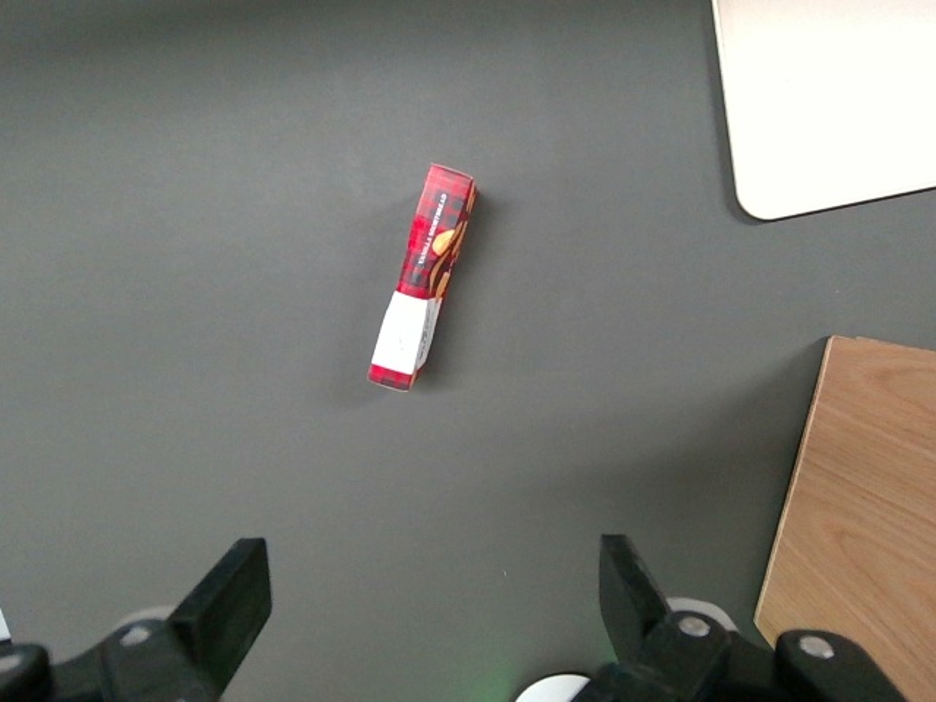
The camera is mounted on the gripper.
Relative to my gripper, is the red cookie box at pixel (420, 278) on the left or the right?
left

